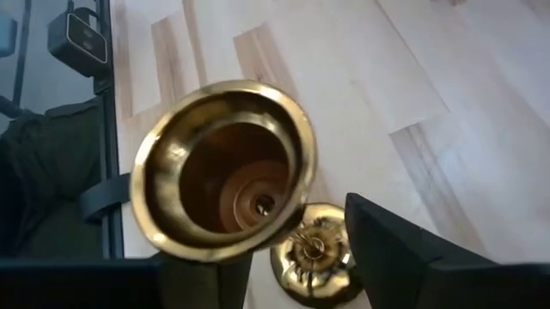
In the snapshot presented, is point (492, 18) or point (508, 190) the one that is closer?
point (508, 190)

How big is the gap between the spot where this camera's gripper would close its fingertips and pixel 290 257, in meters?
0.086

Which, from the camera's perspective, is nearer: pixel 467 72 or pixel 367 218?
pixel 367 218

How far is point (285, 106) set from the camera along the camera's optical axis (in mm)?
74

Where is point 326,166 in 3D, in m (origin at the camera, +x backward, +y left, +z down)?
(-0.208, -0.038, 0.007)

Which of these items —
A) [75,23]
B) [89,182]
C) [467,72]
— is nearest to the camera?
[467,72]

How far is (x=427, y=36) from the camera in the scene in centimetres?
21.5

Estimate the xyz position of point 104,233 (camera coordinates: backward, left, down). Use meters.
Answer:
(-0.252, 0.155, 0.069)

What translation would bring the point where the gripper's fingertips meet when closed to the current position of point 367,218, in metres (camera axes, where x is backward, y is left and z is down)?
(0.026, -0.017, 0.000)

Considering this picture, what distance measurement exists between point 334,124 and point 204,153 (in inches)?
5.71

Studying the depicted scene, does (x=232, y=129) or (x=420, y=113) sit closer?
(x=232, y=129)

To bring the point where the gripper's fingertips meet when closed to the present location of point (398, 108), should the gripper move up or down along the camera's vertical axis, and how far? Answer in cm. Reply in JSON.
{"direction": "up", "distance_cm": 5.4}

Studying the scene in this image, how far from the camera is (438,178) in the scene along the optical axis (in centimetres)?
18.3

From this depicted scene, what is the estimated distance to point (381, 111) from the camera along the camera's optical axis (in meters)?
0.209

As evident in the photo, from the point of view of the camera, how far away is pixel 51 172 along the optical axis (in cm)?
56.8

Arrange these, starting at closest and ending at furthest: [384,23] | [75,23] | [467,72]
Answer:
[467,72]
[384,23]
[75,23]

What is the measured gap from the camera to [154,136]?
0.082 meters

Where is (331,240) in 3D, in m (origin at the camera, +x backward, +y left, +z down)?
(-0.178, -0.035, 0.053)

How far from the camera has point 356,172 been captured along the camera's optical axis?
0.659 feet

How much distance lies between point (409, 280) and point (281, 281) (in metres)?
0.131

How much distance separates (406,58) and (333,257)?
0.518ft

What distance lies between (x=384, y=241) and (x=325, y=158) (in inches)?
5.48

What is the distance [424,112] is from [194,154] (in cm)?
17.3

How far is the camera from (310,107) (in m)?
0.227

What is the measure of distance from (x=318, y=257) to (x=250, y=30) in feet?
0.703

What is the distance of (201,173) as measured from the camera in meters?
0.092

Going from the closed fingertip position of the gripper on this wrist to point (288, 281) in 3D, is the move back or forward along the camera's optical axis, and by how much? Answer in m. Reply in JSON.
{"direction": "forward", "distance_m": 0.070}
